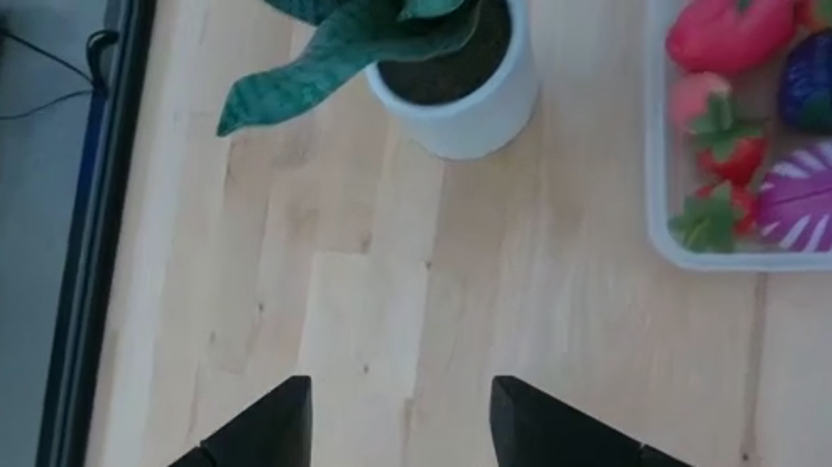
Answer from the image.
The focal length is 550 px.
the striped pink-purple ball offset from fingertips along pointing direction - 16.5 cm.
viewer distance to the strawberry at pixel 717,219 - 28.8 cm.
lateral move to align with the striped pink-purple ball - 21.3 cm right.
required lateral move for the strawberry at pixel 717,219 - Right.
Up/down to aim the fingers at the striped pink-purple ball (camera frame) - Up.
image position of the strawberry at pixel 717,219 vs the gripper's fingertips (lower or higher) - Higher.
